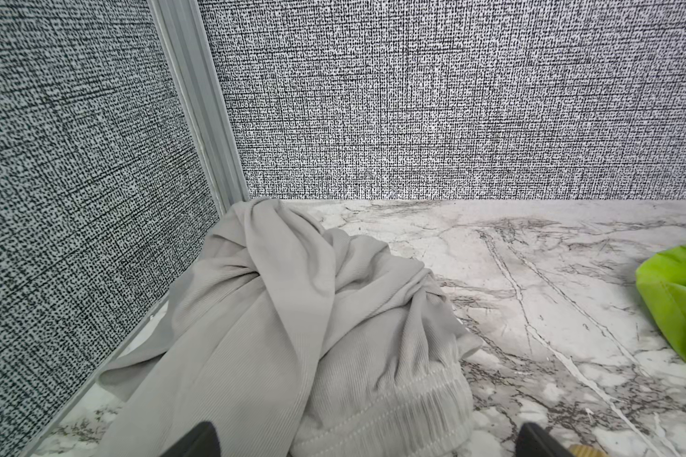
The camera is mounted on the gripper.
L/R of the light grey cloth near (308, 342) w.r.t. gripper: left
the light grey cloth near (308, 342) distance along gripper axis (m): 0.056
